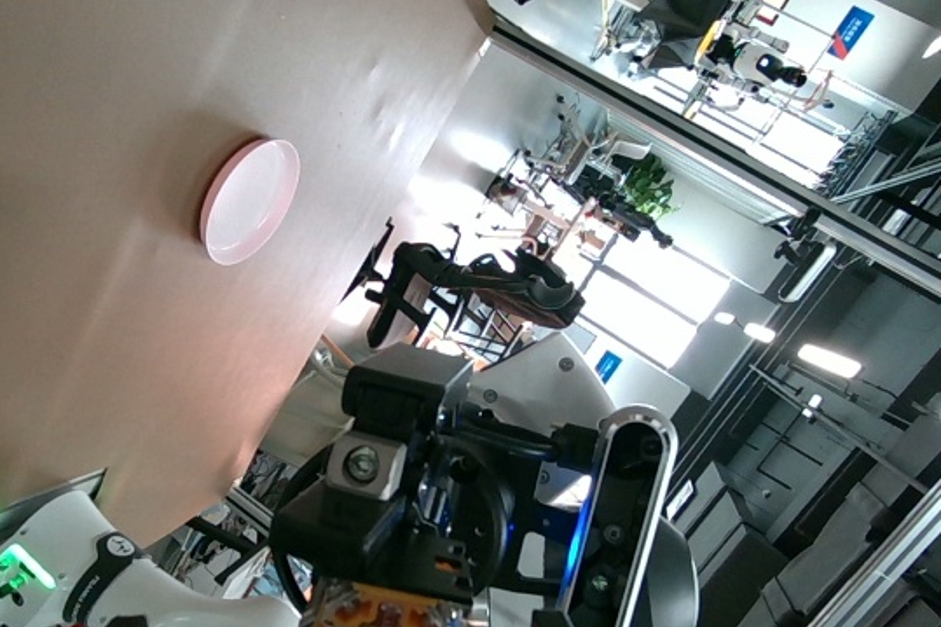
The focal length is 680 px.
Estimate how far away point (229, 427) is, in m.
1.384
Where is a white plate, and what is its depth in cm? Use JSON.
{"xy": [248, 198], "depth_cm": 92.0}
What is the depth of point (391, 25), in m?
1.000
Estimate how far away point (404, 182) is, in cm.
144.9
